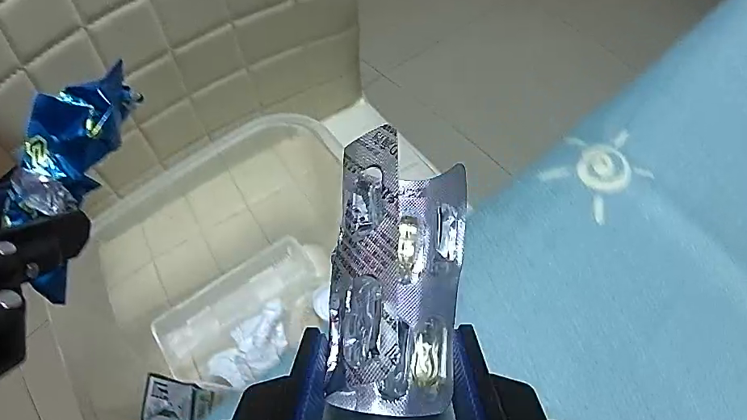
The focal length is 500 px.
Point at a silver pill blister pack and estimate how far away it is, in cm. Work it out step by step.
Position in the image: (396, 274)
Opposite edges: (383, 418), (404, 180)
Apparent span = √((404 − 383)² + (418 − 180)²) = 239 px
True span ≈ 6.6 cm
Depth = focal length × true span ÷ apparent span = 500 × 6.6 ÷ 239 = 13.8 cm
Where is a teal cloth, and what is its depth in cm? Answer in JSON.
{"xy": [711, 274], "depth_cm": 16.3}
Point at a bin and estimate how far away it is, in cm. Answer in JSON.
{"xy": [225, 192], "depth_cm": 42.0}
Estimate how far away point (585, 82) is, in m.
1.25
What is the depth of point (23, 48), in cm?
31.1
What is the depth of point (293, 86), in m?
0.53
